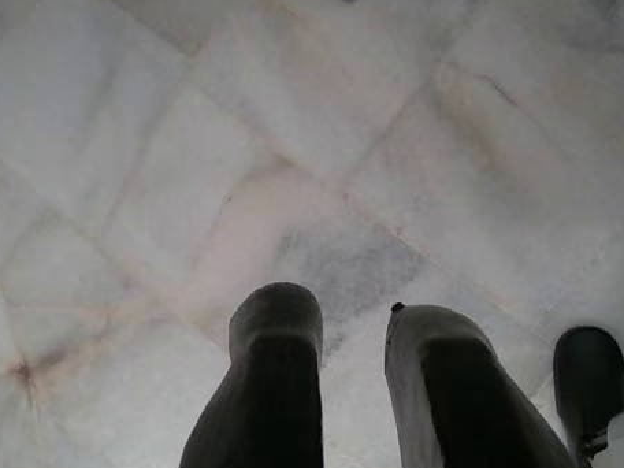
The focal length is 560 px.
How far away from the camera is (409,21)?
70.7cm

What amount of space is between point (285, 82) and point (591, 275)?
1.442 feet

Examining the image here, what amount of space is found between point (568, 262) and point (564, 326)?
73 millimetres

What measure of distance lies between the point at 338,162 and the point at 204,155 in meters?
0.19

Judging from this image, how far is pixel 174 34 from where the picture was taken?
794 mm

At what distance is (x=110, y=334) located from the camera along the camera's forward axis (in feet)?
2.55

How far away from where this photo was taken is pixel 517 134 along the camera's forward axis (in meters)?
0.67

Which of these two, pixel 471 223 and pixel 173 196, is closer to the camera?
pixel 471 223

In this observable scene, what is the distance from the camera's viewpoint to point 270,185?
0.73m

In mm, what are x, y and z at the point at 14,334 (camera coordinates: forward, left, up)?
(824, 444, -150)

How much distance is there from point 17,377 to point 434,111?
0.70 meters

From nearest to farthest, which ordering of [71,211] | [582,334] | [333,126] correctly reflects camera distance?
[582,334], [333,126], [71,211]

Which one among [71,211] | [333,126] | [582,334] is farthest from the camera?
[71,211]

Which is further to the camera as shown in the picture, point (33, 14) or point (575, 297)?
point (33, 14)

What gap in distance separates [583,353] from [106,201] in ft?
2.11

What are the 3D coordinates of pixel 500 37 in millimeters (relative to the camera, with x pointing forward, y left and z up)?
(680, -224, 233)

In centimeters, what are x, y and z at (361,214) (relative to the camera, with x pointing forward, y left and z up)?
(69.9, -6.2, 2.4)

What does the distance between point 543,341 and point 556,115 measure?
261mm

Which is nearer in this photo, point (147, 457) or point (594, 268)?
point (594, 268)

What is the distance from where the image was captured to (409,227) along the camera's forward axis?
26.92 inches

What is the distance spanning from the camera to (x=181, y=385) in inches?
29.20

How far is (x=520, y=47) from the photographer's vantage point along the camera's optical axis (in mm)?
673

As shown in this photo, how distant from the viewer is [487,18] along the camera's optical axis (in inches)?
26.97
